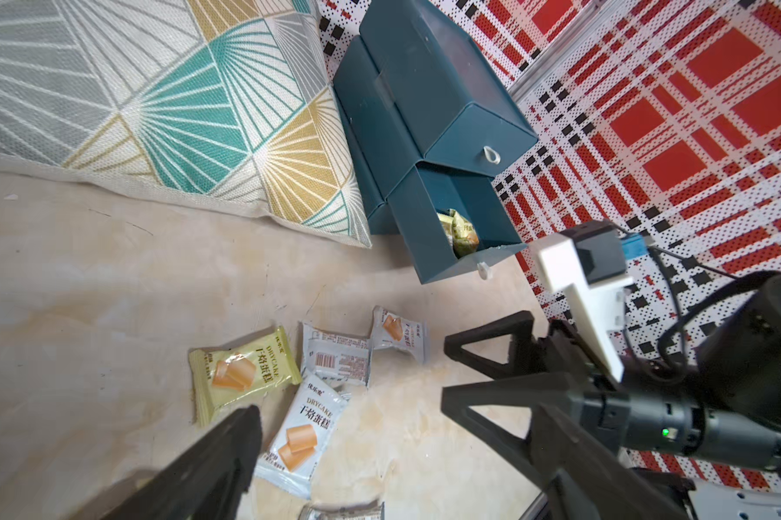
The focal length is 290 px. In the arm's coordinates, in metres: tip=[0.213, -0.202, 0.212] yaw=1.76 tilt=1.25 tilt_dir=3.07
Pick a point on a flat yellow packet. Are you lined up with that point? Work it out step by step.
Flat yellow packet: at (242, 373)
Going straight down, the gripper lands at: (232, 475)
Error right in the image ~ -0.017 m (as if seen from straight overhead; perspective puts the point's pixel right of the landing spot)
Error up in the image ~ 0.064 m
Image right, in the arm's axes = (cos(yaw), sin(yaw)) = (cos(1.76), sin(1.76)) = (-0.188, 0.982)
Image up, in the arm's axes = (-sin(yaw), cos(yaw)) = (-0.982, -0.188)
Move = error right * image right + error up * image up = -0.017 * (-0.188, 0.982) + 0.064 * (-0.982, -0.188) = (-0.060, -0.029) m
New position = tip + move = (0.213, -0.202) + (-0.060, -0.029) = (0.153, -0.231) m
Distance to move = sqrt((-0.060)**2 + (-0.029)**2) = 0.067 m
Lined up (within 0.02 m)? 0.067 >= 0.02, so no
